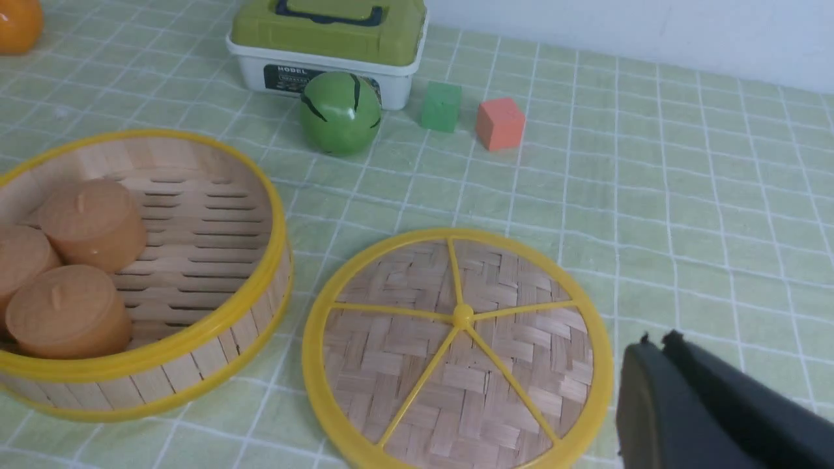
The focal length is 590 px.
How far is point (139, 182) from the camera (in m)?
0.461
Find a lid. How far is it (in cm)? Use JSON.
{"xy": [357, 30], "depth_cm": 55.7}
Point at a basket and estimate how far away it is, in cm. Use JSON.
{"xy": [206, 284], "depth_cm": 40.6}
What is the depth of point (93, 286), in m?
0.352
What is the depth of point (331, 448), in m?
0.391
